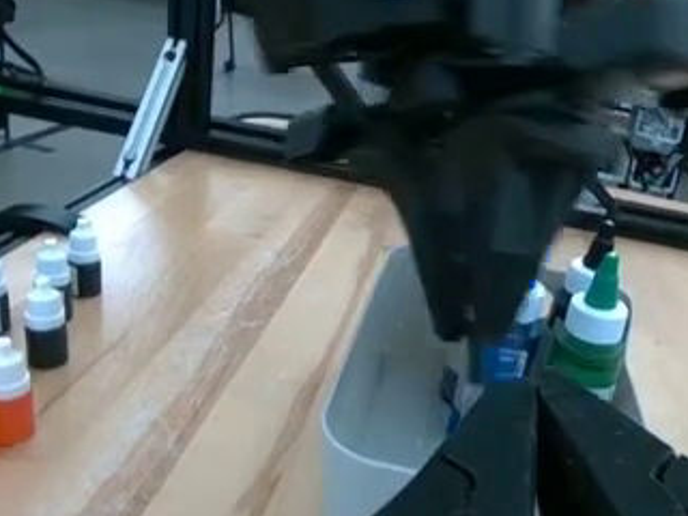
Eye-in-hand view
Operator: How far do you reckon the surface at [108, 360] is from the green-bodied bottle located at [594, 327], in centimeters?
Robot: 26.1 centimeters
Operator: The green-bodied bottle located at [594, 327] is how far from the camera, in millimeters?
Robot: 301 millimeters
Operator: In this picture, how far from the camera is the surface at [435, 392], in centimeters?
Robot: 40.2 centimeters
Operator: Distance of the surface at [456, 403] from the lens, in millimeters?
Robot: 359 millimeters
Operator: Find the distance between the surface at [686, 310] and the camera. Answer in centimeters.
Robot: 54.7 centimeters
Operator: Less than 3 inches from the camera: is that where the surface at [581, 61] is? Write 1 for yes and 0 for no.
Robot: 0
